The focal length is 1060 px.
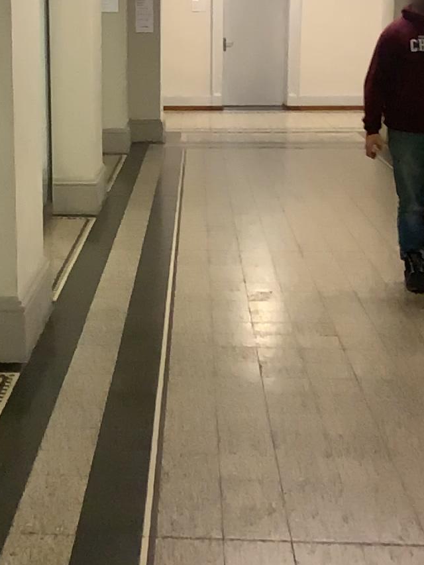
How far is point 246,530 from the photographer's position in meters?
3.28

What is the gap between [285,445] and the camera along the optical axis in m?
3.89

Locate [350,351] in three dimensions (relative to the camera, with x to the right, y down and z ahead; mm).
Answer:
(629, 308, 4923)

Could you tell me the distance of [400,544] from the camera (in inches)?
127

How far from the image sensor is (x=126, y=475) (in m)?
3.63

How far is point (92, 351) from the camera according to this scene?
4.85 m

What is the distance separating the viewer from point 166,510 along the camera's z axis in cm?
339

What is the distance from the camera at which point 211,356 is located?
4.81 m

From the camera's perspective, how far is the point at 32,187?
4683 millimetres

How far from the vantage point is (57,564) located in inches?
121
